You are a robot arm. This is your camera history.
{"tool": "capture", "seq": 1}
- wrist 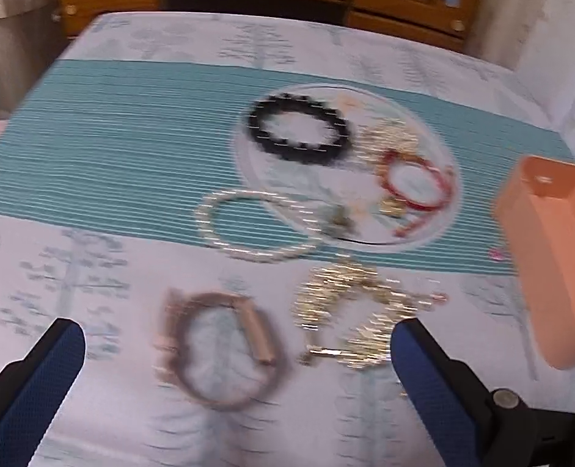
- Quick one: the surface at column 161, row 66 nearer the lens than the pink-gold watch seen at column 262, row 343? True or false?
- False
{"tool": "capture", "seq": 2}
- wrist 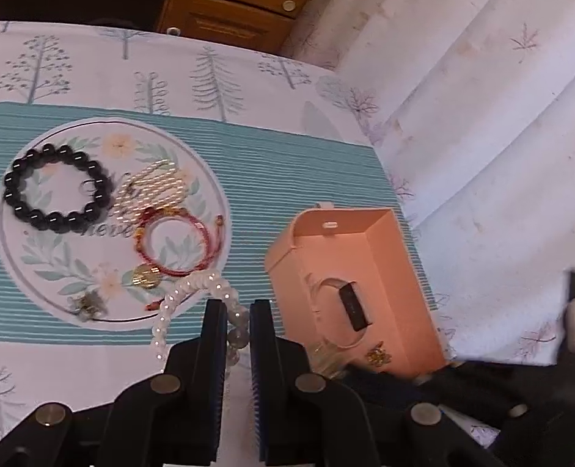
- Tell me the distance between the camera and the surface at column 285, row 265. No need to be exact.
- 30cm
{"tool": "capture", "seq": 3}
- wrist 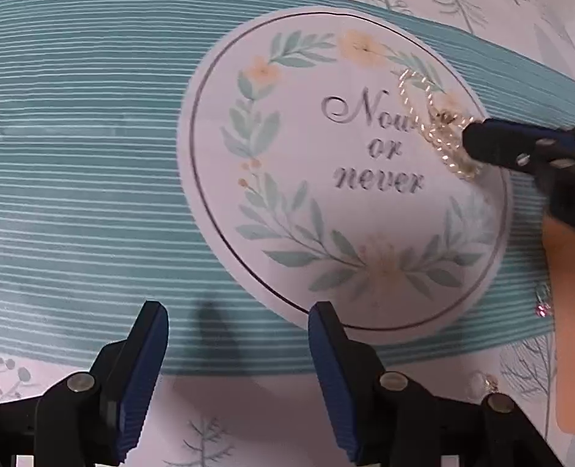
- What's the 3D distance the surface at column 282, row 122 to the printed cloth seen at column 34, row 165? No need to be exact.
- 13cm
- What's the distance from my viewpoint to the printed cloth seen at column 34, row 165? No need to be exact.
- 15cm
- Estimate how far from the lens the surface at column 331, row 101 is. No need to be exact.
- 19cm
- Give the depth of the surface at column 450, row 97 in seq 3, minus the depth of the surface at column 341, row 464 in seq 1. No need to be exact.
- 5cm
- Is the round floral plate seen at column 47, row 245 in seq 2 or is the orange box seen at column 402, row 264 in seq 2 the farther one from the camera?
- The orange box
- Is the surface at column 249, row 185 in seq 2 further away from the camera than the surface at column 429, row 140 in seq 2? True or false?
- False
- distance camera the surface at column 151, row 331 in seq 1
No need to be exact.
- 20cm
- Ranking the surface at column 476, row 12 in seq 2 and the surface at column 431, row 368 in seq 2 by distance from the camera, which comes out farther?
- The surface at column 476, row 12 in seq 2
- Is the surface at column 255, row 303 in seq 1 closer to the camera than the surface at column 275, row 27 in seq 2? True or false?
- True
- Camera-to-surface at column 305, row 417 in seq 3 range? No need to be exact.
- 15cm
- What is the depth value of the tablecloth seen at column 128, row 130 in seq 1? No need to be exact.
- 29cm
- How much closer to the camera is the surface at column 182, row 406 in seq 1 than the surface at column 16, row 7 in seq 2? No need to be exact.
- 43cm
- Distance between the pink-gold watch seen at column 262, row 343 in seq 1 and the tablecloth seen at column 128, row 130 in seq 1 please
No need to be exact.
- 22cm
